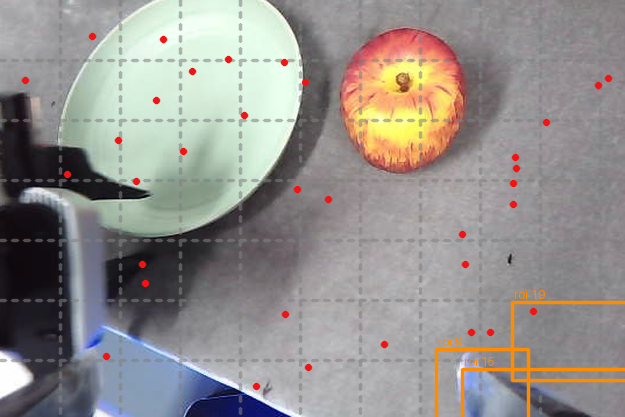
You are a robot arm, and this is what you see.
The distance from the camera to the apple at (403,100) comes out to 28 centimeters.
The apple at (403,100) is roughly 7 centimeters across.
